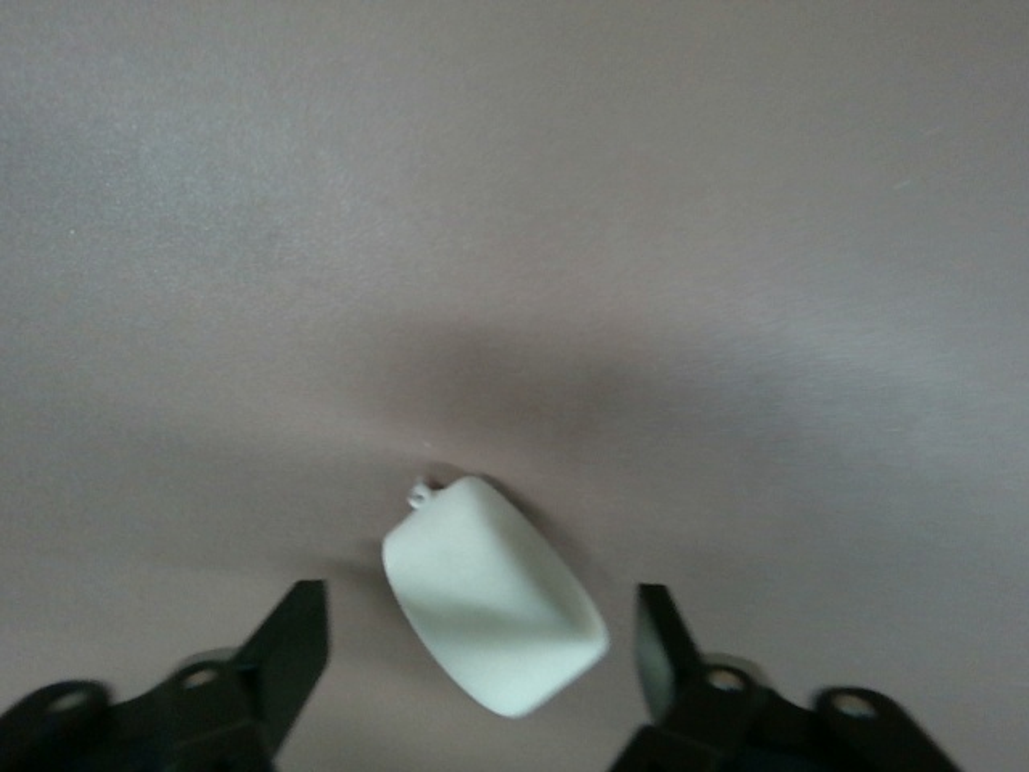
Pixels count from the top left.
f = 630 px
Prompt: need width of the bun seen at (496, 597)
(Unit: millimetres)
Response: 42 mm

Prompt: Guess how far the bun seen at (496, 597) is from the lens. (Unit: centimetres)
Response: 15.7 cm

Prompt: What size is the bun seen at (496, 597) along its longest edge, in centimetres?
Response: 6.5 cm

